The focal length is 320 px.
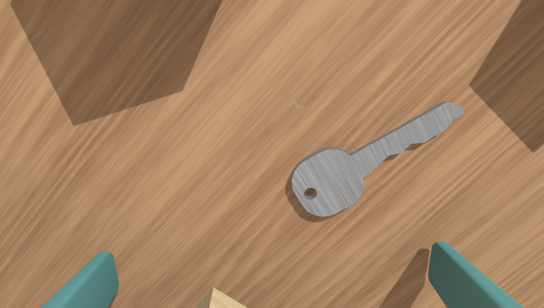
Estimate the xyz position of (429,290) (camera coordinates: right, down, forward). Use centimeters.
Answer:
(5.7, 4.9, 11.4)

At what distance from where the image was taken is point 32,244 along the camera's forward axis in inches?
4.08

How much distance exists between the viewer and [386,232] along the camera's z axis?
106mm

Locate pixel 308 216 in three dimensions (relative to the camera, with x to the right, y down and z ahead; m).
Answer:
(0.012, 0.020, 0.104)

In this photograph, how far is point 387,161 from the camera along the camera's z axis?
99mm

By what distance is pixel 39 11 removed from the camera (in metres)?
0.083

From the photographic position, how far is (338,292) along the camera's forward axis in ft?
0.372

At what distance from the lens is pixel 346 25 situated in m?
0.086

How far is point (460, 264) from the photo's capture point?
0.297 ft

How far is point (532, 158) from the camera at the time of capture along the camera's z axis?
100 mm

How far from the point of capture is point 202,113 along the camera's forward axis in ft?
0.303
